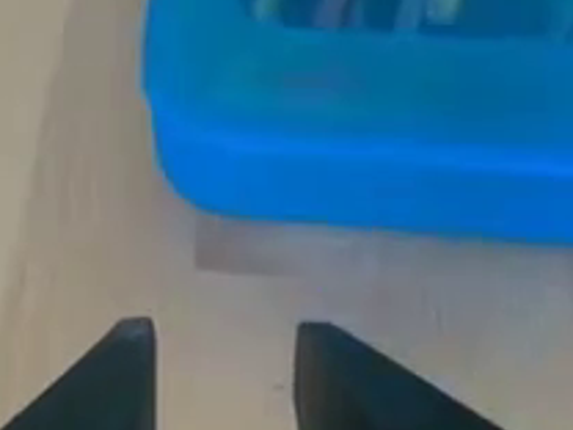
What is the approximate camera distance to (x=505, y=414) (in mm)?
210

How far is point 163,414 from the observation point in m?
0.20

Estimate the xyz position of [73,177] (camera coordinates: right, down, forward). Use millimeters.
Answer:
(-59, -10, 238)

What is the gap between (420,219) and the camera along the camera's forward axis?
0.753 ft

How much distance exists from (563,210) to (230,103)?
3.33 inches

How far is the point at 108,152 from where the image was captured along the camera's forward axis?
0.804 ft

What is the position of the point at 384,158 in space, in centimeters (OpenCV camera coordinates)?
(2.1, -1.3, 20.7)

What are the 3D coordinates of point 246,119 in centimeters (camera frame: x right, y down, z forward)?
(-1.0, -2.1, 19.9)

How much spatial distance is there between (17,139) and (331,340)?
0.564 feet

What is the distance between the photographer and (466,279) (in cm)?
23.0

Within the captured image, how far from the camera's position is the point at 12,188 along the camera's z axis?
9.23 inches

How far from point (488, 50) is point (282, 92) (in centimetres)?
4.7

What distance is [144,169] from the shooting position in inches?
9.55

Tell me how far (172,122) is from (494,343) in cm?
9.2

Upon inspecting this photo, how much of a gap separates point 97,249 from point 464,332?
0.301ft

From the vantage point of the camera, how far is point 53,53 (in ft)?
0.87

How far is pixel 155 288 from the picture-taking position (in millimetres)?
220
